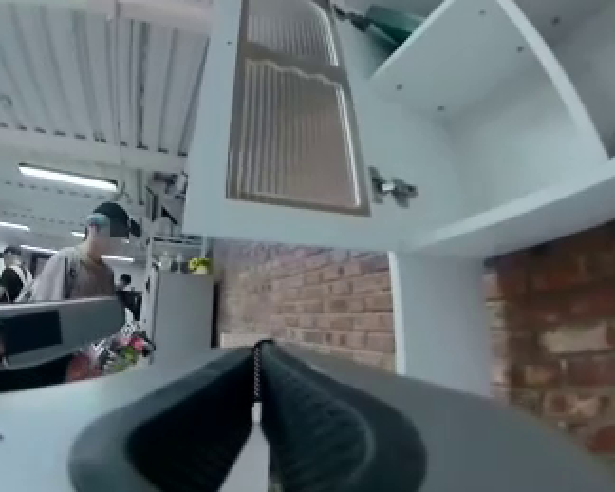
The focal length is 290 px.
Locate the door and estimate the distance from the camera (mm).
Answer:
[293, 122], 391 mm

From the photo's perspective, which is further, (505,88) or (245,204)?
(505,88)

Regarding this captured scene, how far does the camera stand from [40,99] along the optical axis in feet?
5.643

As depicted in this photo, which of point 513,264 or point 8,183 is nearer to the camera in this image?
point 513,264

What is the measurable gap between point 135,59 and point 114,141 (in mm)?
1307

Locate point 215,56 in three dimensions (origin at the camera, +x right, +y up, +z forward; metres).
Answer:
(-0.132, 0.286, 0.357)

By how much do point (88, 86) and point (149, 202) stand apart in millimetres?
2113

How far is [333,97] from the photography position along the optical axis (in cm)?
44.3

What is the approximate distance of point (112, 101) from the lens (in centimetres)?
196.5

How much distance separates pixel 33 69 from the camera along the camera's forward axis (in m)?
1.377

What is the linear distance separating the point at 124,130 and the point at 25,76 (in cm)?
109.3

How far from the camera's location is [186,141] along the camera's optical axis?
2715mm

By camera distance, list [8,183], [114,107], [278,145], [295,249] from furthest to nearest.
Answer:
1. [8,183]
2. [114,107]
3. [295,249]
4. [278,145]

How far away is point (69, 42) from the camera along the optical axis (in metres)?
1.273

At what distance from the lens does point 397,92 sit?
510 mm

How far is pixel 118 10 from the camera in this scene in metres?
1.027

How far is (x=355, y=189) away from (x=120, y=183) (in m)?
3.643

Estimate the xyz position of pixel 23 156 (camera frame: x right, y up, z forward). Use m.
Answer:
(-3.601, 1.036, 2.457)
